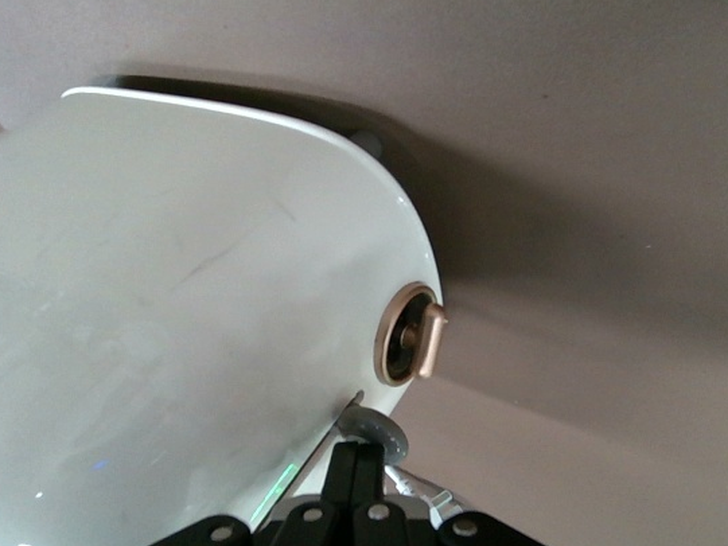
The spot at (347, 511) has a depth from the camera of 12 centimeters.
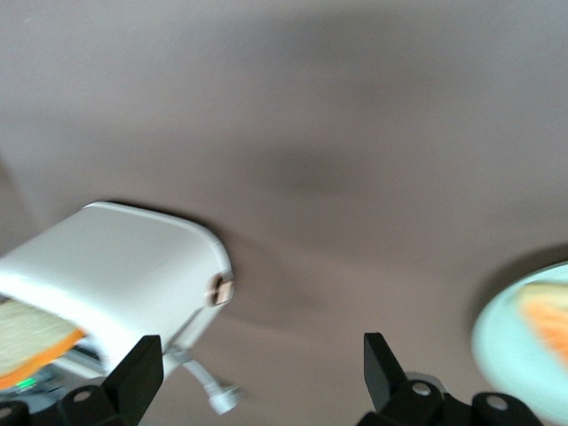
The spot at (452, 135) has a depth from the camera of 27 centimeters.
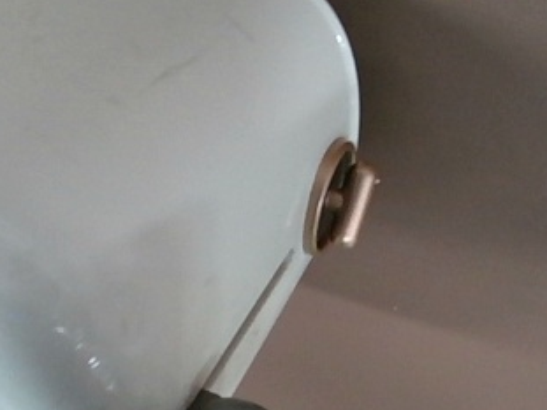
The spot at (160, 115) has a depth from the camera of 16 centimeters.
